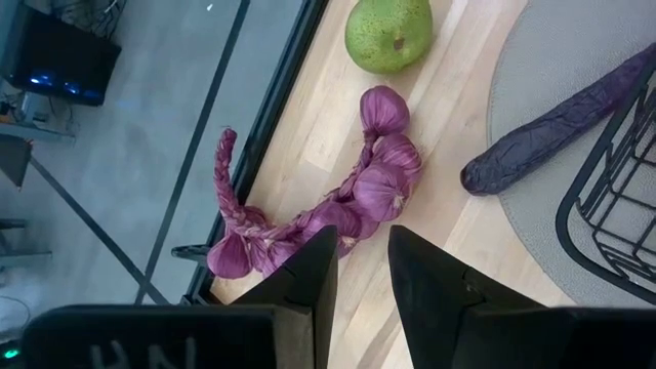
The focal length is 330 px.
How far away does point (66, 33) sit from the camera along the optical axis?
2319mm

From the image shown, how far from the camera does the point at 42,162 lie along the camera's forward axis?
3.062 metres

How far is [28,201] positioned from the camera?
3151 mm

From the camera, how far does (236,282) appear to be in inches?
16.98

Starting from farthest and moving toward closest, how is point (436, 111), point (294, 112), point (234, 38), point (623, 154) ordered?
point (234, 38) > point (294, 112) > point (436, 111) > point (623, 154)

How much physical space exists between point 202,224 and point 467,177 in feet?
5.823

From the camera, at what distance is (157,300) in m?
1.969

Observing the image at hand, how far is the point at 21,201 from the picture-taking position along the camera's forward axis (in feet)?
10.623

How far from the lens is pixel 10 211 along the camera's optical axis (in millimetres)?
3334

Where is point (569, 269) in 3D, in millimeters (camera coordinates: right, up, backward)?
(186, -63, -256)

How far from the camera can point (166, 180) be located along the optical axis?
2040 mm

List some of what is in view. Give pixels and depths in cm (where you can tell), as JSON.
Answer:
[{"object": "green pear", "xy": [387, 33], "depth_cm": 28.7}, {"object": "dark purple long vegetable", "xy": [559, 122], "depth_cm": 24.4}, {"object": "purple string", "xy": [349, 200]}]

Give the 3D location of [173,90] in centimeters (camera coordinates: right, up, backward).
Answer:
(-100.0, 61.9, -210.0)

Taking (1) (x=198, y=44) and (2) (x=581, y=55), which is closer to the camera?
(2) (x=581, y=55)

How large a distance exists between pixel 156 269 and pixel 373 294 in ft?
6.694

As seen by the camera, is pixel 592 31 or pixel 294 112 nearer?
pixel 592 31

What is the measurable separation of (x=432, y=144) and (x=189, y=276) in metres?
1.844

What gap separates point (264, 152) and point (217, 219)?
0.109 m
